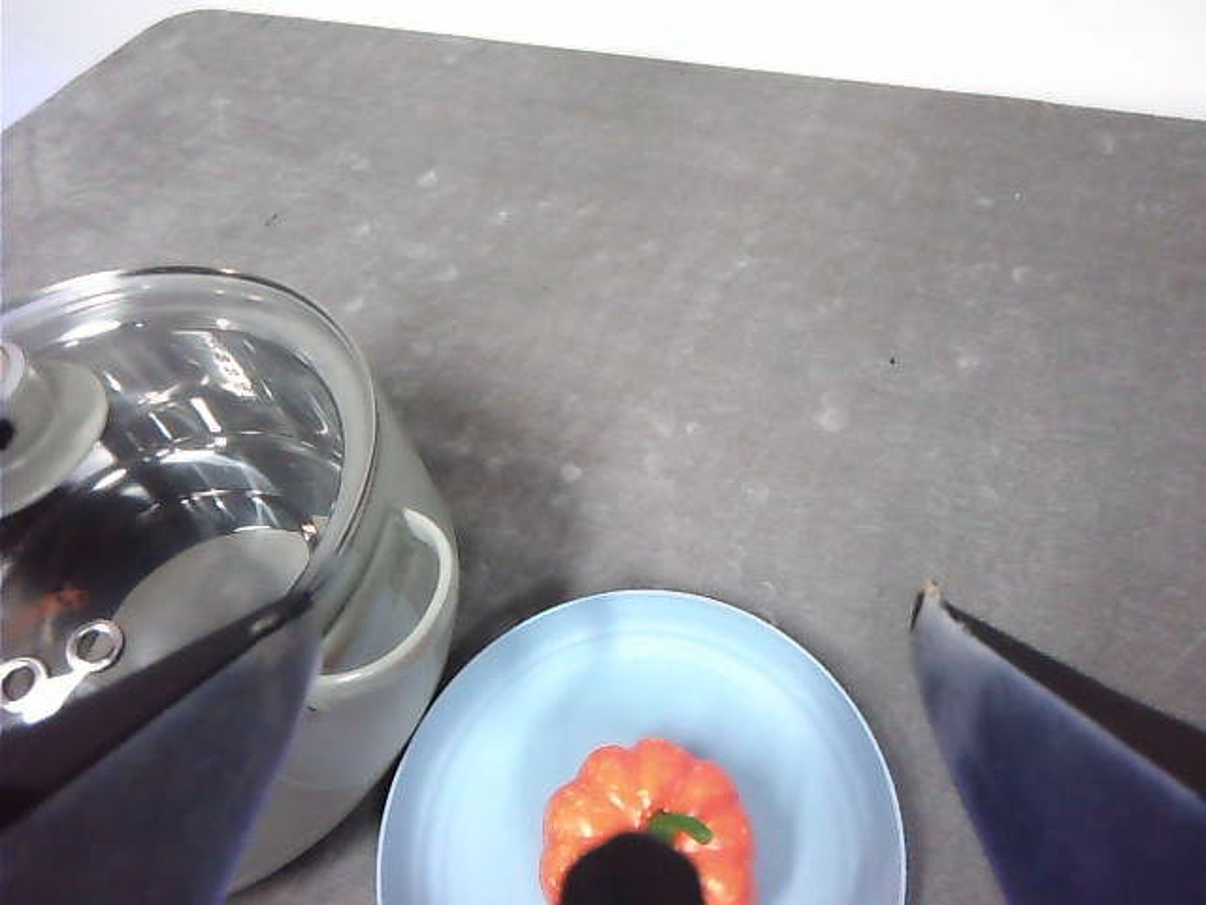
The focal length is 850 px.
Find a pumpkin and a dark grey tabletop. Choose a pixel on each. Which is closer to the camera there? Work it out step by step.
Pumpkin: at (611, 794), depth ≈ 30.1 cm
Dark grey tabletop: at (754, 283), depth ≈ 53.8 cm
Compare the depths: 30.1 < 53.8
Closer: pumpkin
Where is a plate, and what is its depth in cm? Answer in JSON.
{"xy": [564, 698], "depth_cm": 38.2}
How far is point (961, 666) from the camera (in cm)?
11.4
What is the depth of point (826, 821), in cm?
34.0
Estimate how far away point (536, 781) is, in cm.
36.4
